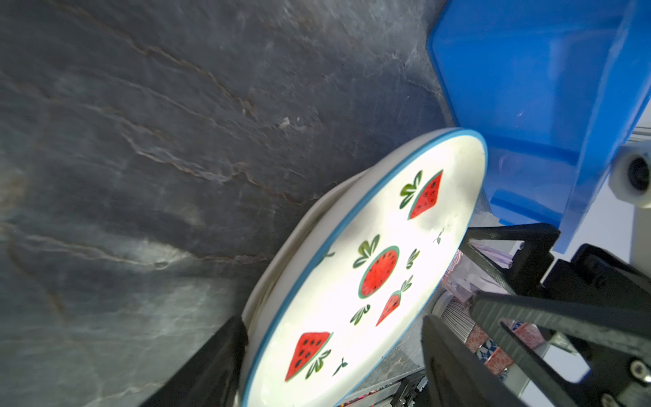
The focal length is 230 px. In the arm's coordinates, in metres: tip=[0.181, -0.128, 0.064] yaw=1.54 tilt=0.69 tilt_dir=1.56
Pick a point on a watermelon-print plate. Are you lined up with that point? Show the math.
Watermelon-print plate: pixel (369, 282)
Going straight down, the gripper lands at: (268, 262)
Error right in the image ≈ 0.059 m
Error up in the image ≈ -0.029 m
Image right, in the arm's axes = (cos(yaw), sin(yaw)) = (cos(1.54), sin(1.54)) = (0.031, 1.000)
Image up, in the arm's axes = (-sin(yaw), cos(yaw)) = (-1.000, 0.031)
Move = error right * image right + error up * image up = 0.059 * (0.031, 1.000) + (-0.029) * (-1.000, 0.031) = (0.031, 0.058) m
Target = tip + move = (0.181, -0.128) + (0.031, 0.058) = (0.212, -0.070) m
Length of the move = sqrt(0.031^2 + 0.058^2) = 0.066 m
Lined up (within 0.02 m)? 0.066 >= 0.02, so no
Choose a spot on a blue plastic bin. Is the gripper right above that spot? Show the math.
Blue plastic bin: pixel (528, 88)
Going straight down, the gripper lands at: (268, 262)
Error right in the image ≈ 0.136 m
Error up in the image ≈ 0.084 m
Image right, in the arm's axes = (cos(yaw), sin(yaw)) = (cos(1.54), sin(1.54)) = (0.031, 1.000)
Image up, in the arm's axes = (-sin(yaw), cos(yaw)) = (-1.000, 0.031)
Move = error right * image right + error up * image up = 0.136 * (0.031, 1.000) + 0.084 * (-1.000, 0.031) = (-0.080, 0.139) m
Target = tip + move = (0.181, -0.128) + (-0.080, 0.139) = (0.101, 0.011) m
Length of the move = sqrt((-0.080)^2 + 0.139^2) = 0.160 m
Lined up (within 0.02 m)? 0.160 >= 0.02, so no
